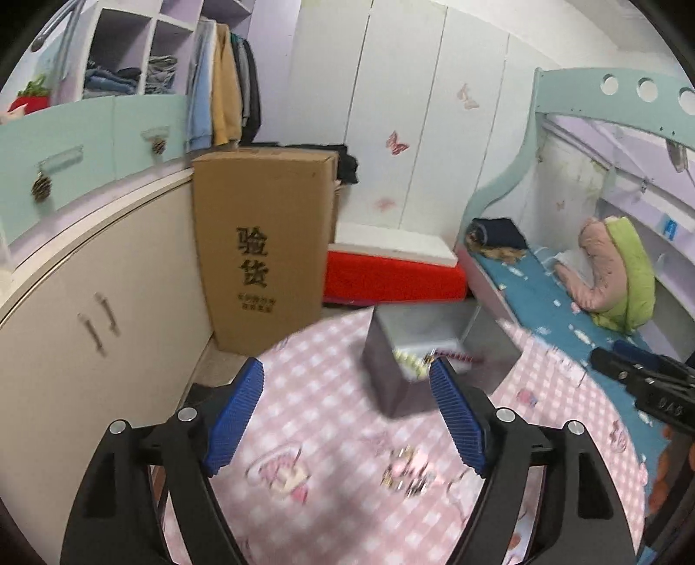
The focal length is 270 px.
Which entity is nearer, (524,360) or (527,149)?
(524,360)

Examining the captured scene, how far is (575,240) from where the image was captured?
4.926 feet

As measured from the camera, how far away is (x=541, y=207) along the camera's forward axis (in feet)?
4.63

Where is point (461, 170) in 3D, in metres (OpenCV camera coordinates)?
(0.652, -0.699, 1.347)

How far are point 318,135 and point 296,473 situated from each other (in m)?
1.46

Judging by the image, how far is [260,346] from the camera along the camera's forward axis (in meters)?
1.10

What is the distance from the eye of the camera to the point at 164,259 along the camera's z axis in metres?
0.67

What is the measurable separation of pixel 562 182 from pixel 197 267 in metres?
2.16

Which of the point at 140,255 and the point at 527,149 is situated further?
the point at 527,149

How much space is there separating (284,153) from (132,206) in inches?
19.47

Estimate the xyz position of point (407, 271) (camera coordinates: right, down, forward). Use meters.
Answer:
(0.287, -0.100, 1.309)

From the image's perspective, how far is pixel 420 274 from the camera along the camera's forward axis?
51.83 inches

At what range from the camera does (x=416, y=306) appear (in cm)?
28.2

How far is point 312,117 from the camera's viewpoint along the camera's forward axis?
1.20 meters

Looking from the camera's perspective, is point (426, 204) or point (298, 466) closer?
point (298, 466)

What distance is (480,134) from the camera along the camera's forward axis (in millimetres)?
1210

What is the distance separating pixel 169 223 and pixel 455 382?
2.768 feet
